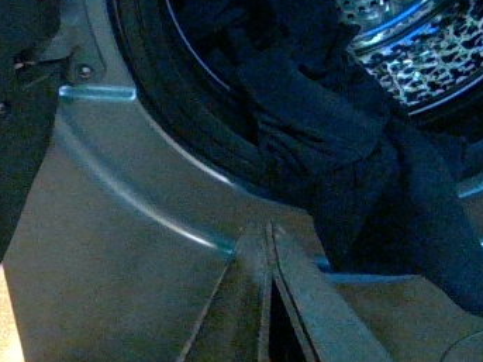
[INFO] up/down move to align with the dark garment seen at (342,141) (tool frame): Down: 6 inches.
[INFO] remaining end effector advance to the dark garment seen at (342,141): 11 inches.
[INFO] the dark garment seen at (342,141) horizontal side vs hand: Right.
